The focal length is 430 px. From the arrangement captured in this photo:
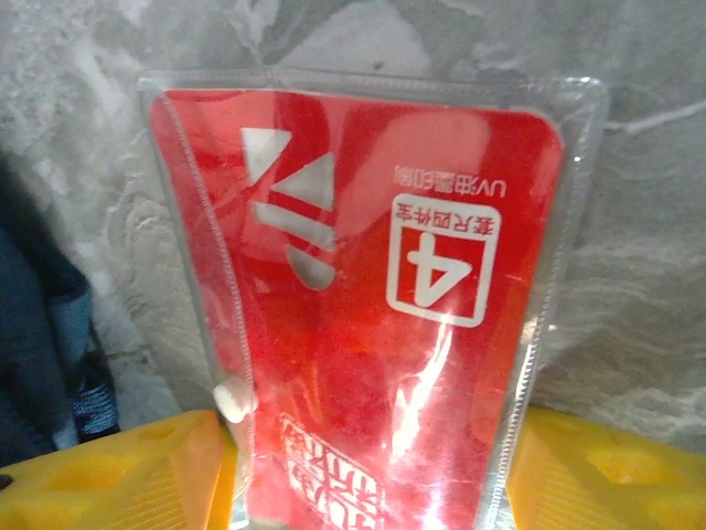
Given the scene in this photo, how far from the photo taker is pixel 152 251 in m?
0.13

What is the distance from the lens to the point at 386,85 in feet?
0.24

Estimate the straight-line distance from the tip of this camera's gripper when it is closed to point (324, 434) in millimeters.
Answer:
15

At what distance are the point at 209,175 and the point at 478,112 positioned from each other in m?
0.06

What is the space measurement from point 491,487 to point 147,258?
112 mm

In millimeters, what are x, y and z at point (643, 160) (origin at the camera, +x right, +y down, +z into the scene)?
(41, -15, 61)

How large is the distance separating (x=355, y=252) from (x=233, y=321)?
1.82 inches

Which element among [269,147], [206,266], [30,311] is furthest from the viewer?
[30,311]

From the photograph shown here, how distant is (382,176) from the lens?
7.3 centimetres

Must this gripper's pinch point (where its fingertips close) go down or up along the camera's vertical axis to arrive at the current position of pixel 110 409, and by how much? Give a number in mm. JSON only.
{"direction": "down", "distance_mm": 25}

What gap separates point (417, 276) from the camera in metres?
0.08

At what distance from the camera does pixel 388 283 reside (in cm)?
8.0

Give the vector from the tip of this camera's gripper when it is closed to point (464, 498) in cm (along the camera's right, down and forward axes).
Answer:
(2.4, 1.8, 0.5)

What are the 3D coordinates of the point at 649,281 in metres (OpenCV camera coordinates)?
(0.047, 0.003, 0.068)

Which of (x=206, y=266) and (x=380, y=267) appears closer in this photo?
(x=380, y=267)

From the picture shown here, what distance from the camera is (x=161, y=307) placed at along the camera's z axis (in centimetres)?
13.9

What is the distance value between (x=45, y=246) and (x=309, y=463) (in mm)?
123

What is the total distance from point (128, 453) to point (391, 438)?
5.3 centimetres

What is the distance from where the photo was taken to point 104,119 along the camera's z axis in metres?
0.11

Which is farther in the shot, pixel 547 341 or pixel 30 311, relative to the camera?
pixel 30 311

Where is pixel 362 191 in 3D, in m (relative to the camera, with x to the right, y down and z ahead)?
(0.001, -0.013, 0.076)

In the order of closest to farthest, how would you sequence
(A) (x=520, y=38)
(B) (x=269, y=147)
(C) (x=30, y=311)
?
1. (A) (x=520, y=38)
2. (B) (x=269, y=147)
3. (C) (x=30, y=311)

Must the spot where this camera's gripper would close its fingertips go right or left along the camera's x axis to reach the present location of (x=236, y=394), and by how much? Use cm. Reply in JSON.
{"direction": "left", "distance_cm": 3.3}

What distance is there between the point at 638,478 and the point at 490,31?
2.95 inches

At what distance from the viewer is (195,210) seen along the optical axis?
103mm

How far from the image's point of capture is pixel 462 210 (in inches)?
2.71

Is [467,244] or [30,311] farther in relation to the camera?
[30,311]
